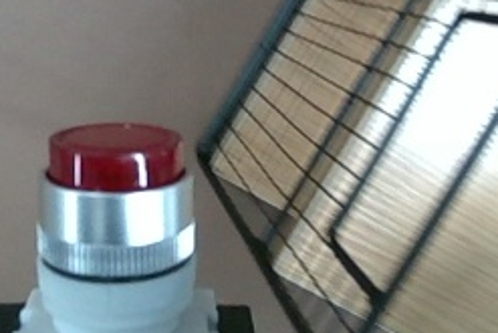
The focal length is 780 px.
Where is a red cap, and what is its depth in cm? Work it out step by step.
Location: (115, 158)
Edges: (49, 157), (182, 157)
Span in pixels = 182 - 49 = 133 px
True span: about 2.3 cm
Distance = focal length * true span / span in pixels = 780 * 2.3 / 133 = 13.5 cm
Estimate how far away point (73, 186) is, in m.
0.132
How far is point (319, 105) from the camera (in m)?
0.372
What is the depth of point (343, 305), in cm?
28.1
